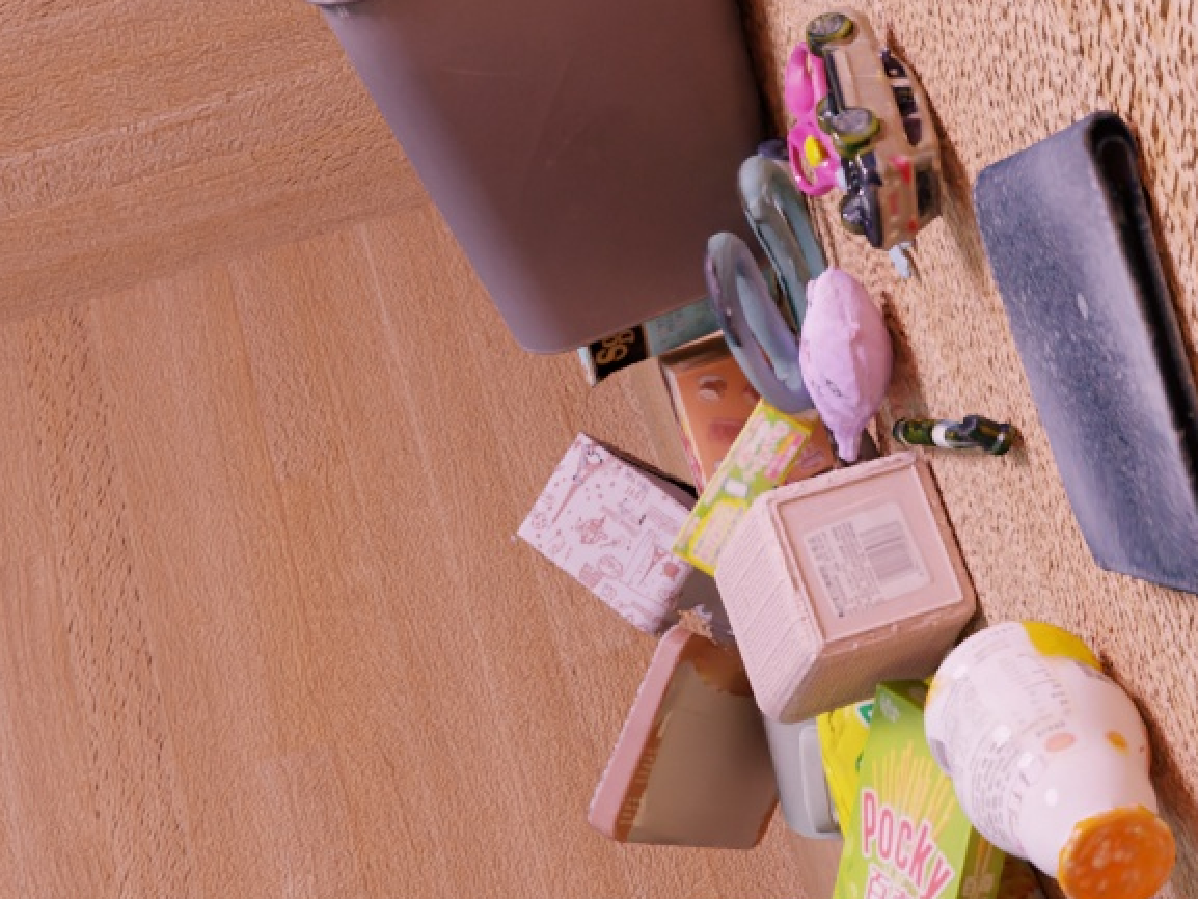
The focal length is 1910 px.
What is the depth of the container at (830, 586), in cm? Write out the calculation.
Opposite edges: (729, 626), (958, 544)
True size parallel to the image plane: about 10.8 cm
Apparent size = sqrt((958 - 729)^2 + (626 - 544)^2) = 243 px
Depth = focal length * true size / apparent size = 1910 * 10.8 / 243 = 84.9 cm
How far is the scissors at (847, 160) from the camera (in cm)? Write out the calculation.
Opposite edges: (856, 18), (900, 276)
True size parallel to the image plane: about 10.3 cm
Apparent size = sqrt((900 - 856)^2 + (276 - 18)^2) = 262 px
Depth = focal length * true size / apparent size = 1910 * 10.3 / 262 = 75.1 cm
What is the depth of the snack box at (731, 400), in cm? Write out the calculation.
Opposite edges: (662, 357), (704, 490)
True size parallel to the image plane: about 8.2 cm
Apparent size = sqrt((704 - 662)^2 + (490 - 357)^2) = 139 px
Depth = focal length * true size / apparent size = 1910 * 8.2 / 139 = 112.7 cm
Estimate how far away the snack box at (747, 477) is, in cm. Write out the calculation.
Opposite edges: (808, 412), (707, 573)
True size parallel to the image plane: about 9.6 cm
Apparent size = sqrt((808 - 707)^2 + (573 - 412)^2) = 190 px
Depth = focal length * true size / apparent size = 1910 * 9.6 / 190 = 96.5 cm
